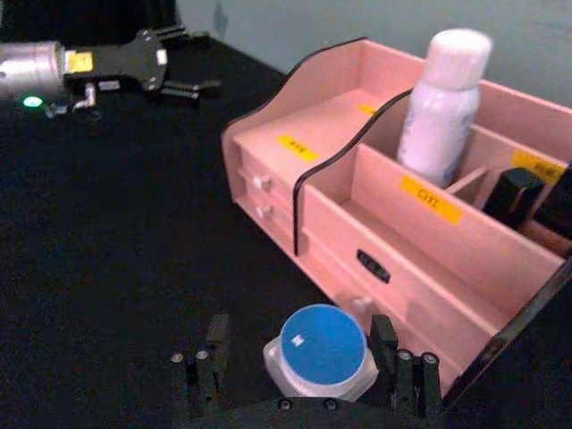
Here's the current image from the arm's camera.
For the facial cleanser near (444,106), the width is 1.7in.
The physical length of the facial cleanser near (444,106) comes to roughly 3.8in.
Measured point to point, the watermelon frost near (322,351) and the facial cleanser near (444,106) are 6.8in apart.
